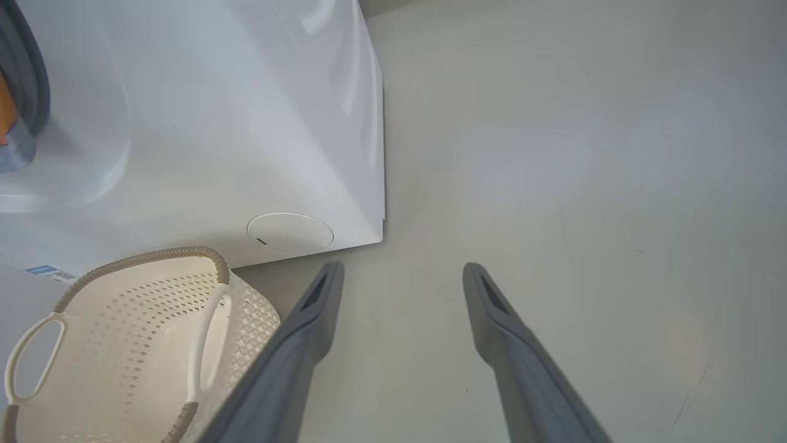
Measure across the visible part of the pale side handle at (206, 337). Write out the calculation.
True size ≈ 9.4 cm
Endpoints: (195, 401), (215, 288)
Apparent size = √((215 - 195)² + (401 - 288)²) = 115 px
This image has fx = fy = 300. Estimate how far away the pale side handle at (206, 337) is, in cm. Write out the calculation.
Depth = focal length × true size / apparent size = 300 × 9.4 / 115 = 24.5 cm
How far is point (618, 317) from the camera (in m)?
0.302
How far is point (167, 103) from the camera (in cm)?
21.2
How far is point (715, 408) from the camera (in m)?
0.242
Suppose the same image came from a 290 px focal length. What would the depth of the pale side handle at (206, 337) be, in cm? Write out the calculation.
Depth = focal length × true size / apparent size = 290 × 9.4 / 115 = 23.7 cm
